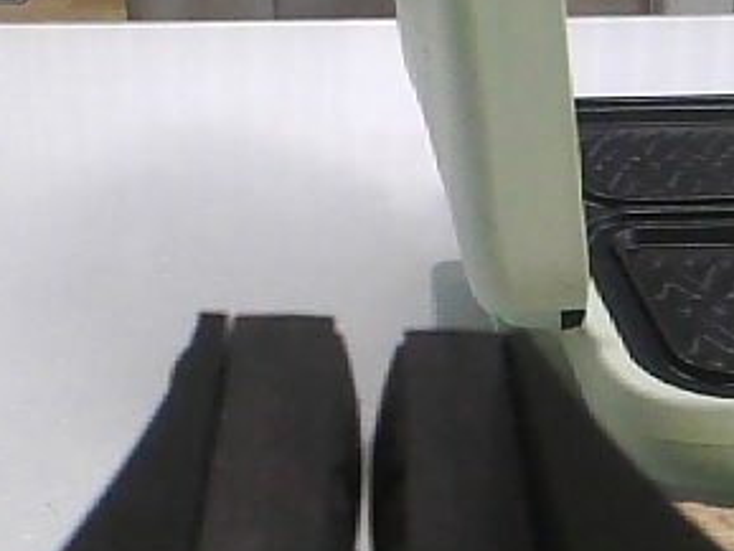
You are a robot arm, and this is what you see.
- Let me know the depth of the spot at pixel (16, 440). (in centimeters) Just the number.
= 45.1
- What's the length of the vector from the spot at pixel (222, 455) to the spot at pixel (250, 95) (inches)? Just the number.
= 27.0
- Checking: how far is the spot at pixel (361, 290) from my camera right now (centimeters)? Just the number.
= 54.7
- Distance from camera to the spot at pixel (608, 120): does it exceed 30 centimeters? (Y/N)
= Y
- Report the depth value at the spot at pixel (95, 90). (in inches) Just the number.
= 30.5
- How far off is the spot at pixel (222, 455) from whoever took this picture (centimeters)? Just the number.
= 9.5
